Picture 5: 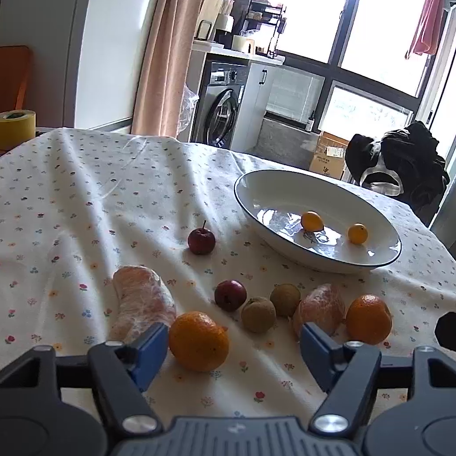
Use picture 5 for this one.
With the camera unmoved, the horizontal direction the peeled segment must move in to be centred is left.
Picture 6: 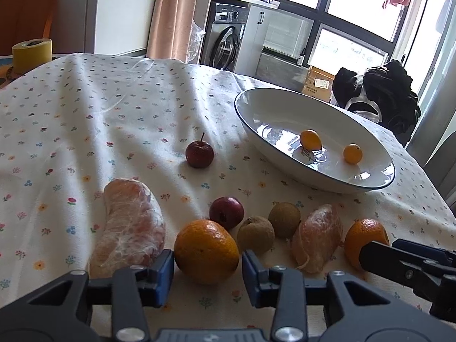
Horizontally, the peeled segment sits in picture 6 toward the left.
